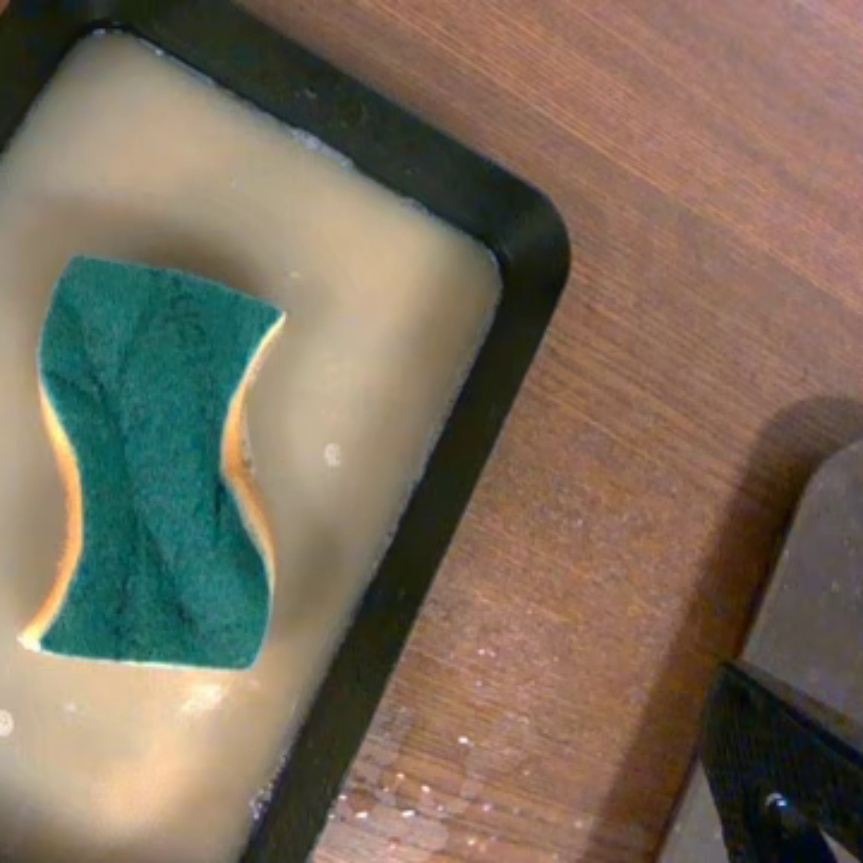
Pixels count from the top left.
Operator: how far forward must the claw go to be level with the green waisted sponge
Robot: Around 129 mm to go.
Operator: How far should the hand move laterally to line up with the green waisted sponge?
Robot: Roughly 48 mm left.
